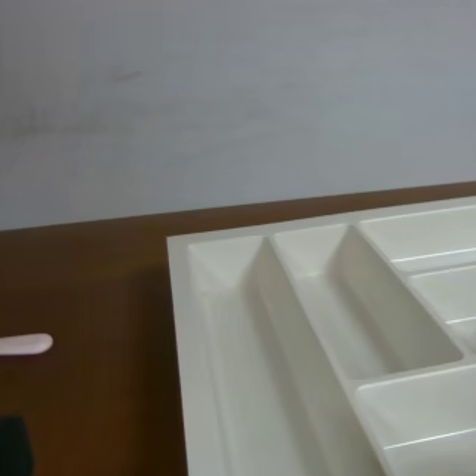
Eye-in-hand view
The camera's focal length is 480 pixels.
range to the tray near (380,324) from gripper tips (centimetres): 30
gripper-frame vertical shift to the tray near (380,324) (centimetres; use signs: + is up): -14
